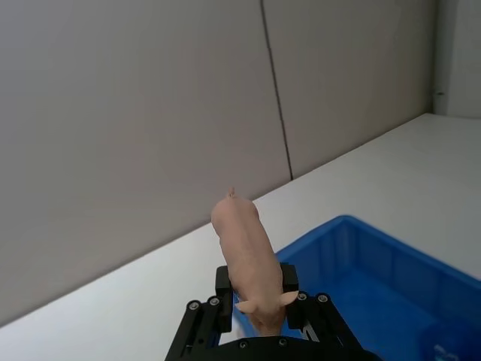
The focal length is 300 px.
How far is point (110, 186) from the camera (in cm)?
42.7
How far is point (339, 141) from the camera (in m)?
0.623
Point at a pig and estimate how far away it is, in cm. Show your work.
Pixel: (252, 263)
Endpoints: (228, 274), (273, 252)
Size in pixels = sqrt((273 - 228)^2 + (274 - 252)^2) = 50 px
Physical size ≈ 2.7 cm
Distance from the camera = focal length * physical size / size in pixels = 300 * 2.7 / 50 = 16.2 cm
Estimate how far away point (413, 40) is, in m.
0.637
